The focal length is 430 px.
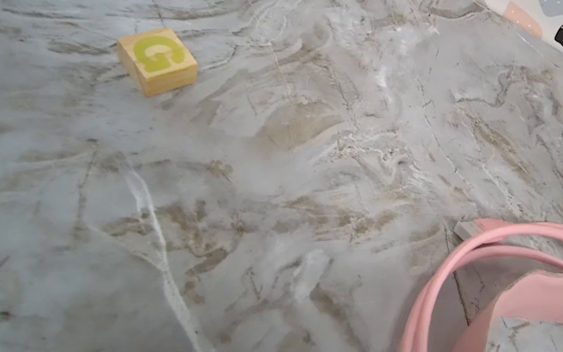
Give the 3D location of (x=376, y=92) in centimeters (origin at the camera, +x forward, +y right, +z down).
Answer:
(30.8, 7.1, -5.6)

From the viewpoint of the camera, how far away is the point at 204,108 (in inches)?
10.26

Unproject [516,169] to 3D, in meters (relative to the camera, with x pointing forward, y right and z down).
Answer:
(0.304, 0.183, -0.005)

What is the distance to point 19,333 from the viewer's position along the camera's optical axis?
182 mm

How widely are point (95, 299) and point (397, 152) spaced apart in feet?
0.613

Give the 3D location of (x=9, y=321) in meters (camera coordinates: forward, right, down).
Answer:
(0.184, -0.099, 0.052)

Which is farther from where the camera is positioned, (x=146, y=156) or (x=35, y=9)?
(x=35, y=9)

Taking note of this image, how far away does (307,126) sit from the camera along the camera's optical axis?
0.273 metres

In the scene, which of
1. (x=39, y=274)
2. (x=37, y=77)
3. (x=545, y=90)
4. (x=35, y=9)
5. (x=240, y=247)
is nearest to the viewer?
(x=39, y=274)

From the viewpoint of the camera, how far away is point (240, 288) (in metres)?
0.209

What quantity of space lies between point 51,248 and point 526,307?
0.749 ft

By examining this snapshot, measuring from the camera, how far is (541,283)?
19.8 centimetres

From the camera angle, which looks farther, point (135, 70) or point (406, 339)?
point (135, 70)

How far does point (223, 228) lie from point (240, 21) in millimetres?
149

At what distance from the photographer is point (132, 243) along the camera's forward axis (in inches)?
8.25

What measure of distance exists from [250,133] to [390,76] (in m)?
0.128

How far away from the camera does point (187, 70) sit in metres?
0.258

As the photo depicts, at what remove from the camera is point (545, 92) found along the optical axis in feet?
1.227

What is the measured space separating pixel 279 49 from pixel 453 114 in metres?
0.140

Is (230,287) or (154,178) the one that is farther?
(154,178)

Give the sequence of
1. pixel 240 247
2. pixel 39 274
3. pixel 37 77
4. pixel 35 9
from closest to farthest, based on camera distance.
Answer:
pixel 39 274
pixel 240 247
pixel 37 77
pixel 35 9

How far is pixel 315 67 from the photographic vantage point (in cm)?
30.3

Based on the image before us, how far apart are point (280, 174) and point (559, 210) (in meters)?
0.216
